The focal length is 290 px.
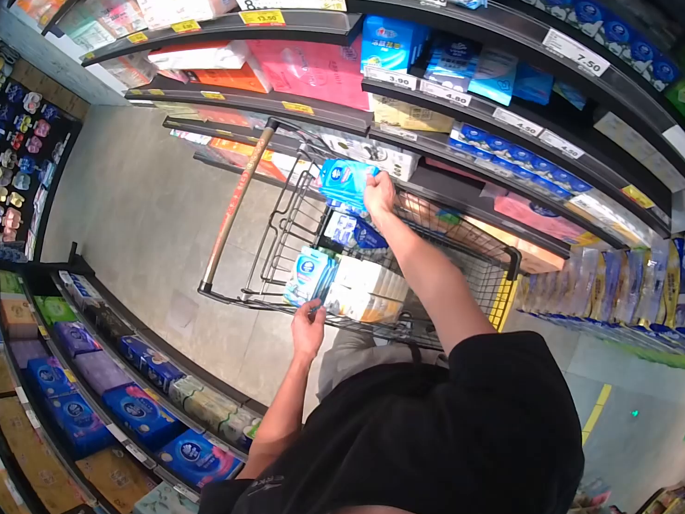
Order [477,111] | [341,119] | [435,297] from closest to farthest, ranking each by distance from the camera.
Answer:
1. [435,297]
2. [477,111]
3. [341,119]

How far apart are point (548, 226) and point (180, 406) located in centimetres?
187.4

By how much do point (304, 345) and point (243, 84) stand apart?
73.7 cm

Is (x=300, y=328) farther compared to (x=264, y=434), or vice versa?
(x=300, y=328)

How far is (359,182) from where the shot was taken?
638mm

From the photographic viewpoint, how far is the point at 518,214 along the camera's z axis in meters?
0.818

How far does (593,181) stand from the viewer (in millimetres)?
395

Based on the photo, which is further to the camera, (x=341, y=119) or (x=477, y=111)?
(x=341, y=119)

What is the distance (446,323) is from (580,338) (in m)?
1.560

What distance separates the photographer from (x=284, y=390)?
46.8cm

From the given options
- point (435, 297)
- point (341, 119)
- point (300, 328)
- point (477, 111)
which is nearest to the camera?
point (435, 297)

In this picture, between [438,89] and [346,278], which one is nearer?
[438,89]

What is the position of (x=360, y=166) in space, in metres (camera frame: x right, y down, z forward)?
(0.041, -0.213, 0.649)

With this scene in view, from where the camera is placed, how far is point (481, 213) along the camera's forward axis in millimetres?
892

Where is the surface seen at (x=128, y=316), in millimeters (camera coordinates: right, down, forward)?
(-1638, 445, 1685)

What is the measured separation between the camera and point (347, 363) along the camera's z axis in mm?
675

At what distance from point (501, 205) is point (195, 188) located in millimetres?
1734

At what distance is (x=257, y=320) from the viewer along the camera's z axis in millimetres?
1532

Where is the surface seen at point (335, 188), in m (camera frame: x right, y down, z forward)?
(-0.018, -0.165, 0.679)

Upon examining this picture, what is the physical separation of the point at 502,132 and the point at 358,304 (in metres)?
0.512

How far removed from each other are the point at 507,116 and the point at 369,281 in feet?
1.586

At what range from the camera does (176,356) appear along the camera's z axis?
153.2cm

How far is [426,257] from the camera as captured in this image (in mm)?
431
